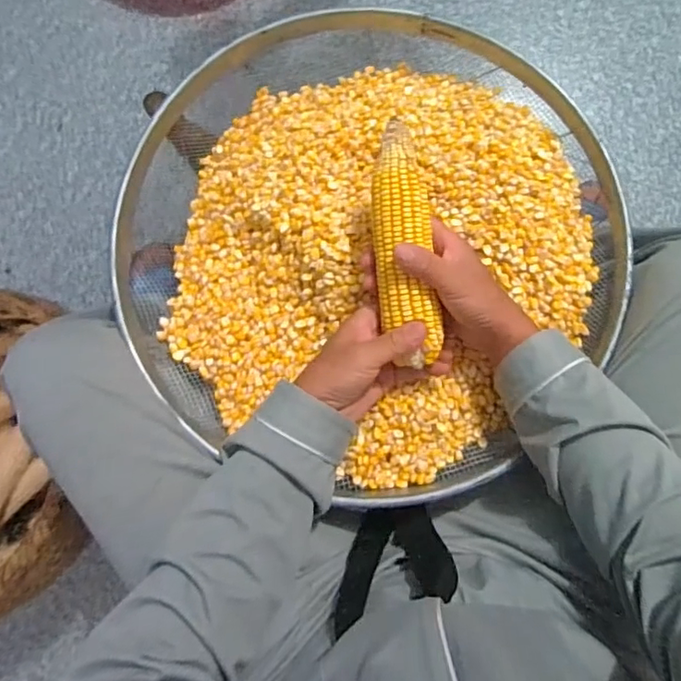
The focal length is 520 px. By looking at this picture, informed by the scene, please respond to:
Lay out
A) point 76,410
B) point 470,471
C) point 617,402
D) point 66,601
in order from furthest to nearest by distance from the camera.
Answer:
point 66,601
point 470,471
point 76,410
point 617,402

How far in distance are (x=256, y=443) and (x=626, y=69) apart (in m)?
0.957

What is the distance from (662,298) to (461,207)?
205 millimetres

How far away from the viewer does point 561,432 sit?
41.1 cm

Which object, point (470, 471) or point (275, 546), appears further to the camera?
point (470, 471)

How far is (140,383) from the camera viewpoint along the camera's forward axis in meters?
0.477

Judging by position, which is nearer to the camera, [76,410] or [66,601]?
[76,410]

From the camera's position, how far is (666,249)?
44.3 centimetres

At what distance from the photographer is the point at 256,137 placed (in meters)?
0.570

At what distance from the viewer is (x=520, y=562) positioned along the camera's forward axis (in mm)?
462

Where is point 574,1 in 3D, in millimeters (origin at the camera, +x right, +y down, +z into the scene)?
(455, -660, 890)

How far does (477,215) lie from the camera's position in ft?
1.685

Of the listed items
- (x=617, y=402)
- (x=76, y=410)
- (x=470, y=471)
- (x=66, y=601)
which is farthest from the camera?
(x=66, y=601)

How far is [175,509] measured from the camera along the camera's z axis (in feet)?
1.449

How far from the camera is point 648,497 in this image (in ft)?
1.221

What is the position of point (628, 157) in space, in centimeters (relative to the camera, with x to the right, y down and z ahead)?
(53.3, -33.9, 87.6)

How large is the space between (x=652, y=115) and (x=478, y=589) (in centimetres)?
89.2

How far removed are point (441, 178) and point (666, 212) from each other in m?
0.603

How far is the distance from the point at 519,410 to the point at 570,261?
0.173 meters

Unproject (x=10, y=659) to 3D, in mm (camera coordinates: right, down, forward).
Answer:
(-489, 466, 917)

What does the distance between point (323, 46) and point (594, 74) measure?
0.522 m

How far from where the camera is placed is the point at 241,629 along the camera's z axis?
1.366 ft

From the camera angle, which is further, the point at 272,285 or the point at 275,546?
the point at 272,285
